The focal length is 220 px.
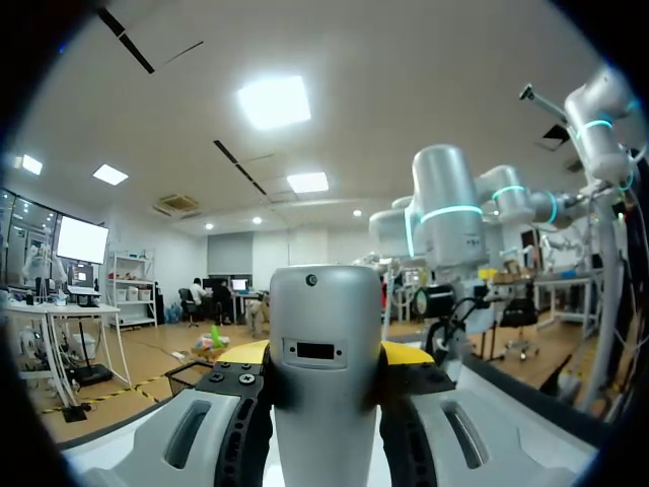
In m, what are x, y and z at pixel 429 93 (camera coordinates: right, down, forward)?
(0.978, -1.544, 1.518)

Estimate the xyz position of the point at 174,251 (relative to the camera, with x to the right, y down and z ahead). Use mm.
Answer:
(-3913, -3, 4422)

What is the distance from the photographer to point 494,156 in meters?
2.349

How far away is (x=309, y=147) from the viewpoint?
2.508 meters

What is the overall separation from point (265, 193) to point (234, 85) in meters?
2.402

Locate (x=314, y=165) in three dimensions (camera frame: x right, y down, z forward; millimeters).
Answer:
(-216, -1246, 2966)

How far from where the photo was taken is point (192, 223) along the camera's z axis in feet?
14.604

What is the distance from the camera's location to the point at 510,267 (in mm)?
3031

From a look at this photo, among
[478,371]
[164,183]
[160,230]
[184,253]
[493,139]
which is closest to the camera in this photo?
[478,371]

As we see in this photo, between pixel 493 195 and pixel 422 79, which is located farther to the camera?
pixel 422 79

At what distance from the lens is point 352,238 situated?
5.273 meters

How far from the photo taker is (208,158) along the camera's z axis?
93.69 inches

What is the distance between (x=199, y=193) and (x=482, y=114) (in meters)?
4.445

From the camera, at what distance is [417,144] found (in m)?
2.415

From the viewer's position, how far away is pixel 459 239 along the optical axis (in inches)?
9.58

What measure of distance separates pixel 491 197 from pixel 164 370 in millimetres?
2934

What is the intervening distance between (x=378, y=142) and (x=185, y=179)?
2.944 meters

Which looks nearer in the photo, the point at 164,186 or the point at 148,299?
the point at 164,186

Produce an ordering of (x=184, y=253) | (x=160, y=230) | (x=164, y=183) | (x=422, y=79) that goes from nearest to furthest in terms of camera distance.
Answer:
(x=422, y=79)
(x=164, y=183)
(x=160, y=230)
(x=184, y=253)

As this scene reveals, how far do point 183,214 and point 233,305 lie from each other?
2.522 meters

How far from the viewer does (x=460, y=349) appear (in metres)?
0.214

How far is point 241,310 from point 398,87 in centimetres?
534.1

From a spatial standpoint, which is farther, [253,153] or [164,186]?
[164,186]
